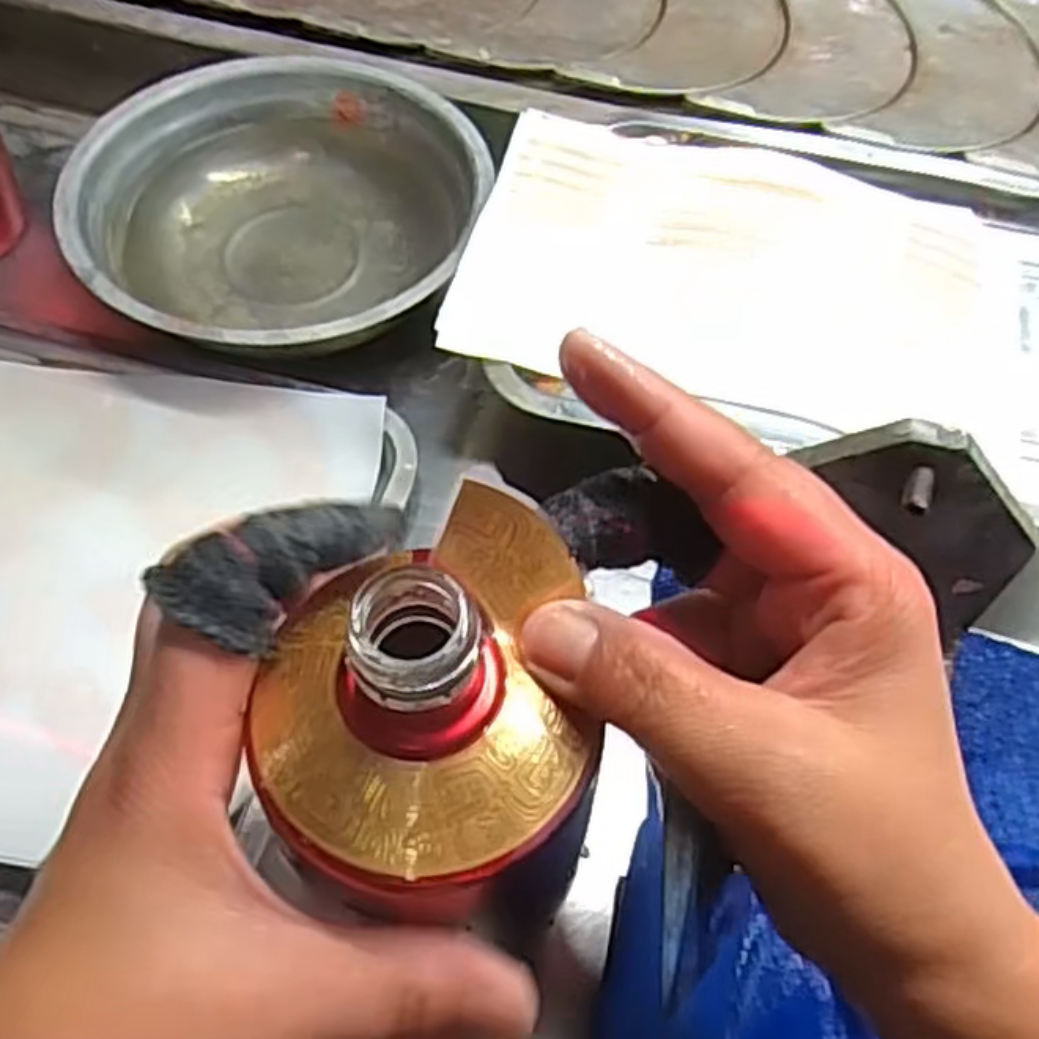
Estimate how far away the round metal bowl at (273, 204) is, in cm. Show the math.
Endpoints: (51, 198), (486, 198)
True size ≈ 21.2 cm
Size in the image = 486 − 51 = 435 px
Focal length ≈ 1000 px
Distance = focal length × true size ÷ size in the image = 1000 × 21.2 ÷ 435 = 48.7 cm
